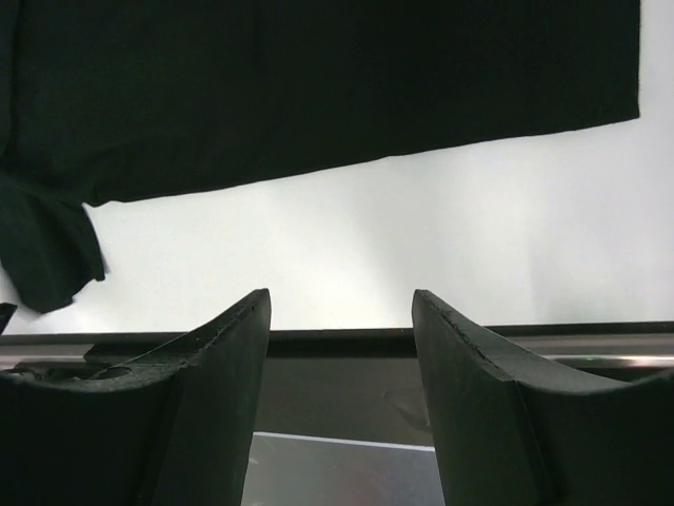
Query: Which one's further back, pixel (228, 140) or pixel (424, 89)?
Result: pixel (228, 140)
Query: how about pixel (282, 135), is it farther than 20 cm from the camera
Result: Yes
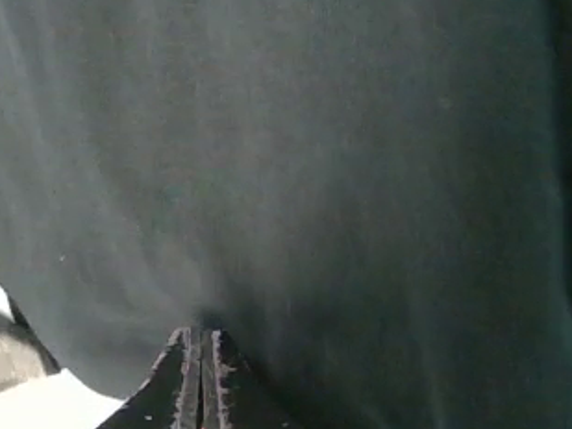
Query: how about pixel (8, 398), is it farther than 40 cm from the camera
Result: No
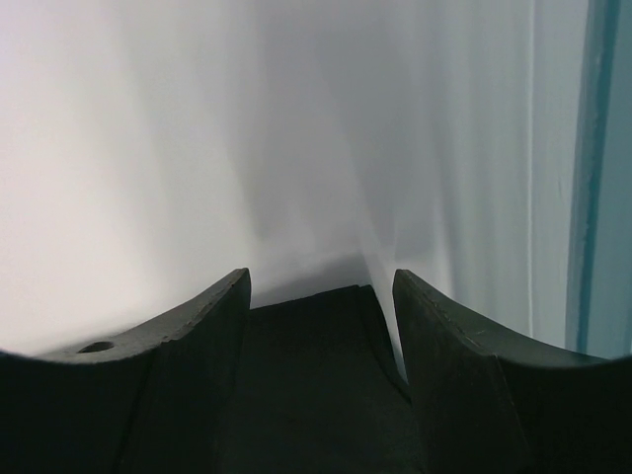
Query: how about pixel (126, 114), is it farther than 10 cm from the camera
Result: Yes
